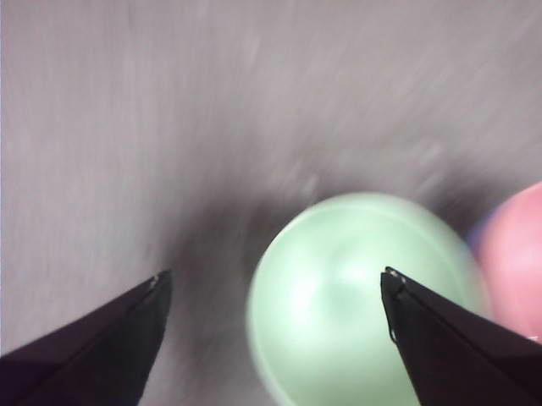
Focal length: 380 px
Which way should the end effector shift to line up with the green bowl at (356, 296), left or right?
right
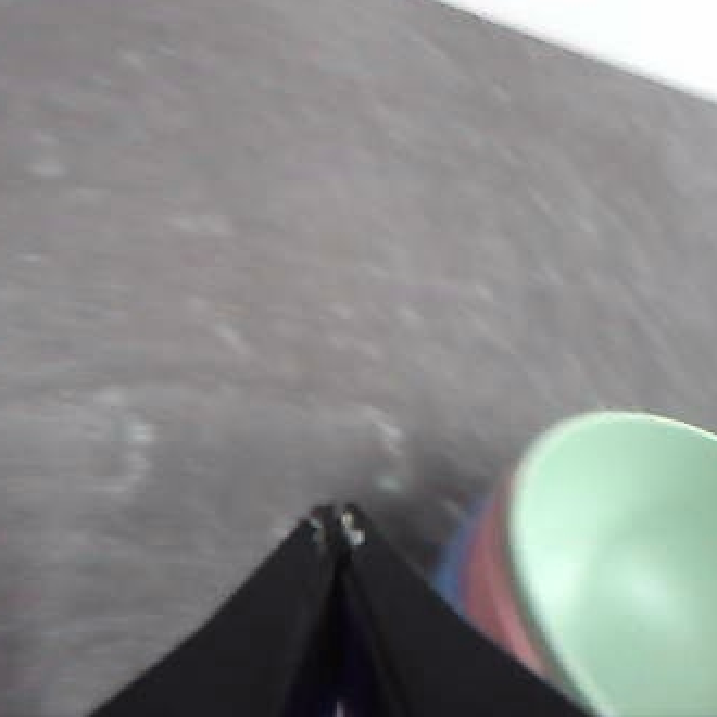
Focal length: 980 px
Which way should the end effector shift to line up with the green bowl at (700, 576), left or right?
right
